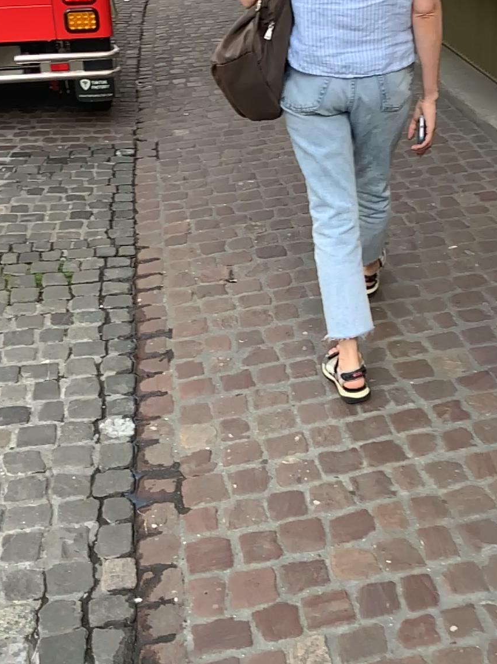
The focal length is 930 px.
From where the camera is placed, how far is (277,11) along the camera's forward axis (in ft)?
7.19

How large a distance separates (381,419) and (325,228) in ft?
1.73

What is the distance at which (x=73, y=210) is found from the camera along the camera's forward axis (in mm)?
3851

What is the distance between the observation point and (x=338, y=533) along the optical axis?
6.95 feet

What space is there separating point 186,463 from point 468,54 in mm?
2957

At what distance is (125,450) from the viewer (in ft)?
8.05

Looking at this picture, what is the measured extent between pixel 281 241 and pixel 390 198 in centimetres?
57

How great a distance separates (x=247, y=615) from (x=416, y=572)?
37 centimetres

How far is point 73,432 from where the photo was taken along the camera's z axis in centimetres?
252

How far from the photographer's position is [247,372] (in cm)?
272

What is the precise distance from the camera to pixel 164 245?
3.51m

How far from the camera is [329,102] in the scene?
227cm

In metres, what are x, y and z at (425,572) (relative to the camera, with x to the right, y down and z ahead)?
(0.38, 0.51, 1.98)

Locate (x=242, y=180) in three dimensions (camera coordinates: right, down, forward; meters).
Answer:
(-0.03, -0.67, 4.06)

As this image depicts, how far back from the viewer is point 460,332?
2787mm

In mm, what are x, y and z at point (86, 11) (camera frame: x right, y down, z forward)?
(-780, -1539, 4407)
